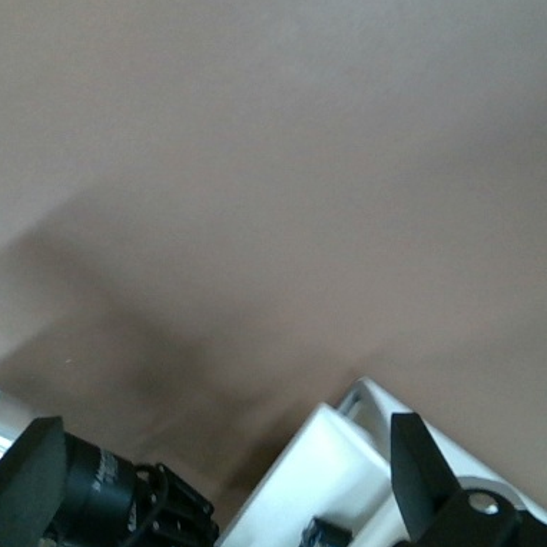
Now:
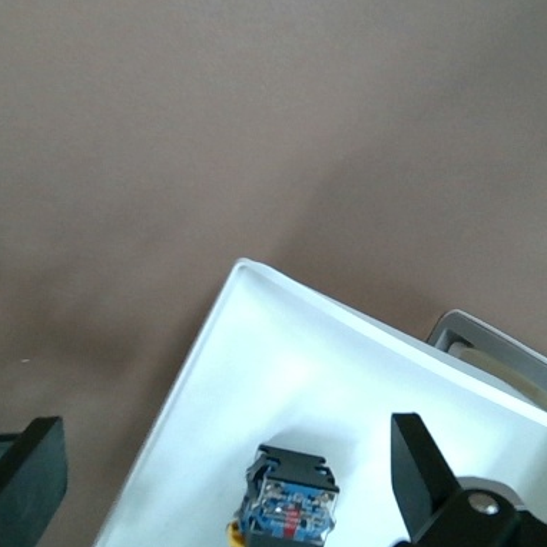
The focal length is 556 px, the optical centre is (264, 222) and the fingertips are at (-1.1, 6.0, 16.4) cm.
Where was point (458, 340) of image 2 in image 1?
[358, 399]
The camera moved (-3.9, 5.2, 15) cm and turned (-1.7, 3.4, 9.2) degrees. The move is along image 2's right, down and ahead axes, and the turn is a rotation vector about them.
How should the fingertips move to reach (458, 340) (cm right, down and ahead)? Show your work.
Match in image 1: (358, 399)
Lens distortion: small
With the camera's turn undone = (358, 399) rotated by (1.7, -3.4, -9.2) degrees = (349, 365)
Parallax in x = 349 - 458 = -109 px
Pixels from centre = 349 - 264 = 85 px
Depth = (focal length * move right - pixels from centre * move ahead) / parallax = (556 * (-3.9) - 85 * 15) / (-109) = (-2168.4 - 1275) / (-109) = -3443.4 / (-109) = 31.6 cm
Right of the camera = (x - centre x) * depth / focal length = (458 - 264) * 31.6 / 556 = 11.0 cm
Down from the camera = (y - centre y) * depth / focal length = (340 - 222) * 31.6 / 556 = 6.7 cm
Offset = (right, down, depth) - fingertips = (11.0, 6.7, 31.6) - (-1.1, 6.0, 16.4) = (12.1, 0.7, 15.2) cm
If I closed now, would that point be between the fingertips? no
